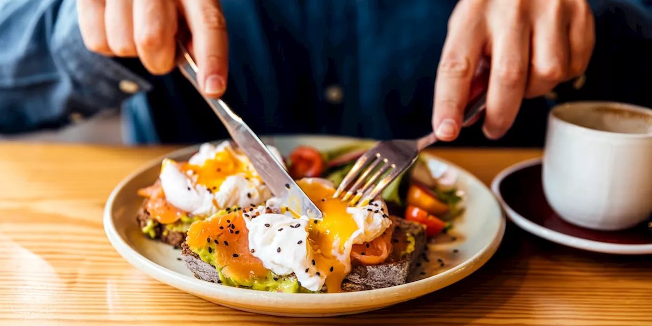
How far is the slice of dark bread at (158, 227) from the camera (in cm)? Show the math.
Opposite edges: (137, 213), (184, 237)
True span ~ 3.3 cm
Span in the image = sqrt((184 - 137)**2 + (237 - 213)**2) = 53 px
Focal length ~ 1030 px
Depth = focal length * true span / span in the image = 1030 * 3.3 / 53 = 64.1 cm
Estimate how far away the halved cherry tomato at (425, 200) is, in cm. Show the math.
Opposite edges: (407, 192), (448, 209)
True span ~ 3.0 cm
Span in the image = sqrt((448 - 407)**2 + (209 - 192)**2) = 44 px
Depth = focal length * true span / span in the image = 1030 * 3.0 / 44 = 70.2 cm
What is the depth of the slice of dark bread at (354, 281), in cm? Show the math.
Opposite edges: (188, 269), (427, 241)
True span ~ 13.8 cm
Span in the image = sqrt((427 - 188)**2 + (269 - 241)**2) = 241 px
Depth = focal length * true span / span in the image = 1030 * 13.8 / 241 = 59.0 cm
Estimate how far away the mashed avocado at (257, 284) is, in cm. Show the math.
Opposite edges: (182, 255), (312, 292)
True span ~ 7.6 cm
Span in the image = sqrt((312 - 182)**2 + (292 - 255)**2) = 135 px
Depth = focal length * true span / span in the image = 1030 * 7.6 / 135 = 58.0 cm
